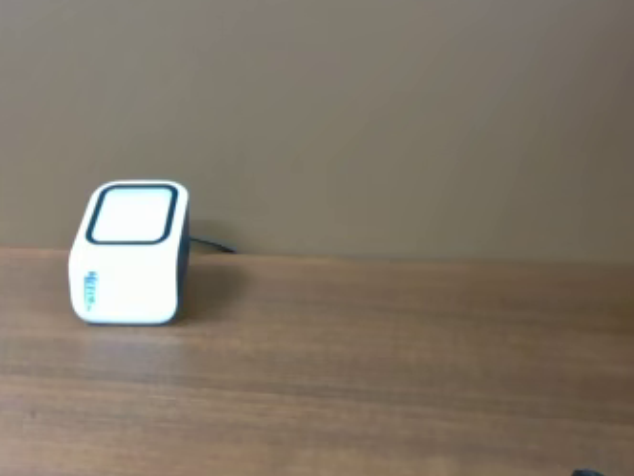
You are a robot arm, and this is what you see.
**From where this photo was taken, how far away is the spot at pixel column 228, row 299? Reply in plain English.**
Looking through the camera, the spot at pixel column 228, row 299 is about 55 cm away.

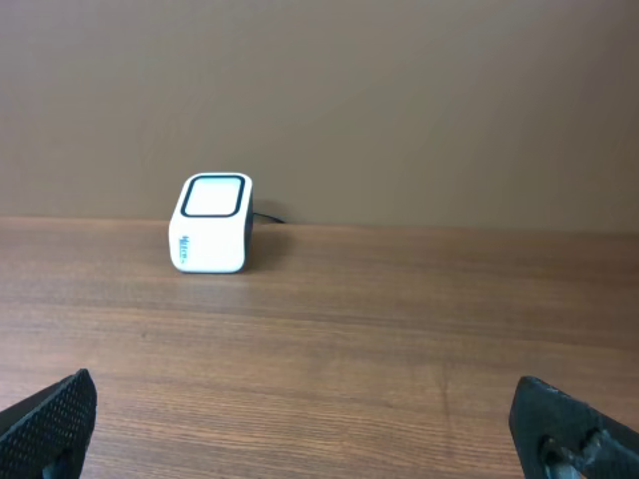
**From where this photo was taken, how far away is the spot at pixel column 577, row 63? Reply in plain English.**
Looking through the camera, the spot at pixel column 577, row 63 is about 52 cm away.

